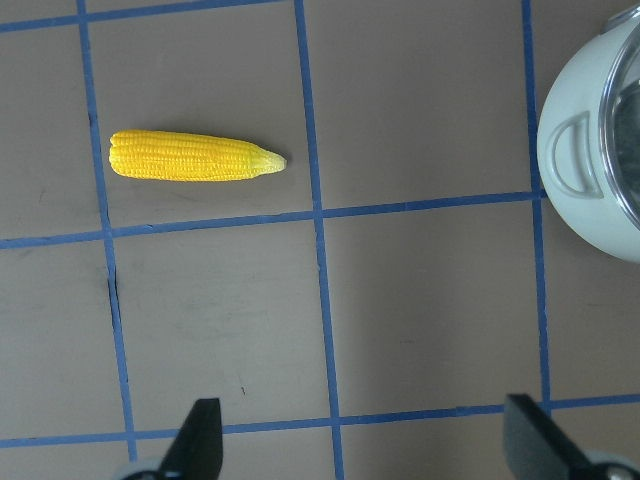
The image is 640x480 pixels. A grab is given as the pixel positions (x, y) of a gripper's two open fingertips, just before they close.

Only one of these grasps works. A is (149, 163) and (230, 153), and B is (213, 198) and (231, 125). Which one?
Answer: B

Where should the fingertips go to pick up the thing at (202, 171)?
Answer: [[200, 191], [204, 127]]

